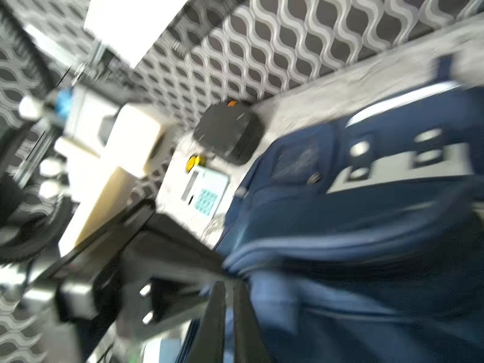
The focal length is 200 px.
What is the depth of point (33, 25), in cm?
63.9
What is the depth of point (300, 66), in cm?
51.1
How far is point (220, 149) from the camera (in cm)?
52.9
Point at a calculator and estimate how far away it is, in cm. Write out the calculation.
Position in the image: (207, 183)
Edge pixels: (195, 209), (212, 170)
Apparent span = √((212 − 195)² + (209 − 170)²) = 43 px
Physical span ≈ 12.2 cm
Depth = focal length × physical span ÷ apparent span = 200 × 12.2 ÷ 43 = 56.7 cm
